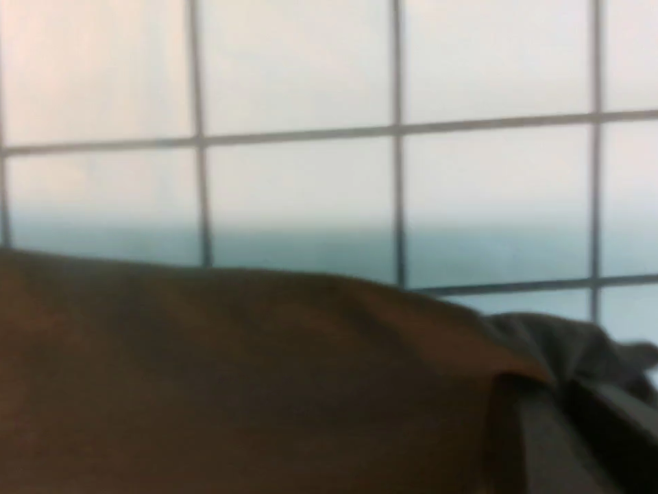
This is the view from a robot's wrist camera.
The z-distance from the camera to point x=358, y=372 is 15.1 centimeters.
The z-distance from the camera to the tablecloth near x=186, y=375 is 15.2 centimeters.
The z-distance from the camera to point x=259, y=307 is 15.1 centimeters.
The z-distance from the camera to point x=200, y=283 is 15.1 centimeters.
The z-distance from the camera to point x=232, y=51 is 14.8 centimeters.
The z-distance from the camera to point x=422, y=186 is 15.3 centimeters.
